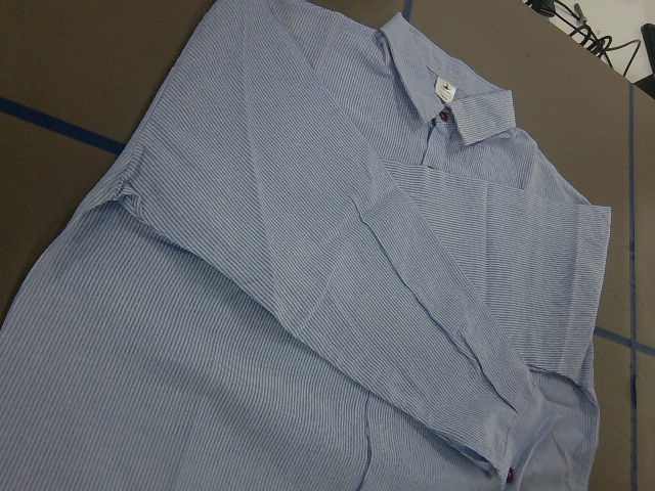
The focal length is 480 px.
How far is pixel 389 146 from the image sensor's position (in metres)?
0.461

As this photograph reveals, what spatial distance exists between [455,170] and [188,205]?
282mm

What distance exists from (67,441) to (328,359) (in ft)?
0.608

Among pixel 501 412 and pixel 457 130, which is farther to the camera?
pixel 457 130

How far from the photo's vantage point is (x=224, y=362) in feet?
1.124

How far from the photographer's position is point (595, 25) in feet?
2.942

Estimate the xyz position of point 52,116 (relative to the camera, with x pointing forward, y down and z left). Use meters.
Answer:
(0.327, -0.091, 0.189)

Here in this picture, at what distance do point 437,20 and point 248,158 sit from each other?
0.996 feet

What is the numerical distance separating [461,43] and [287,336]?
0.398 meters

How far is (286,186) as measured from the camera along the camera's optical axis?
395mm

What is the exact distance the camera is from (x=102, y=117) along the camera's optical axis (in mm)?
343

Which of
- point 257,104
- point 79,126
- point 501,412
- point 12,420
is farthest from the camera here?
point 501,412

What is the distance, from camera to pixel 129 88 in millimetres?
356

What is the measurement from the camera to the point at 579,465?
489 millimetres

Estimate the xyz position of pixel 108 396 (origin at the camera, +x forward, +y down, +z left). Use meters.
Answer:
(0.306, 0.095, 0.141)

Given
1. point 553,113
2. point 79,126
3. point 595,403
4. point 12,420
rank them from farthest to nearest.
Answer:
point 553,113 > point 595,403 > point 79,126 > point 12,420

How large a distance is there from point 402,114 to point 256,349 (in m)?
0.274

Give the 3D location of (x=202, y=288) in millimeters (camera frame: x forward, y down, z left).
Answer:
(348, 30, 92)

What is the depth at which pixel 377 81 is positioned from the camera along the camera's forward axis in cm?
47.1

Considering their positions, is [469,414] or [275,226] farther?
[469,414]

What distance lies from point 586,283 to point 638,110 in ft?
1.120

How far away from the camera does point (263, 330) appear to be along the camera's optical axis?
364 millimetres

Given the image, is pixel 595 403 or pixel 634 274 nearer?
pixel 595 403
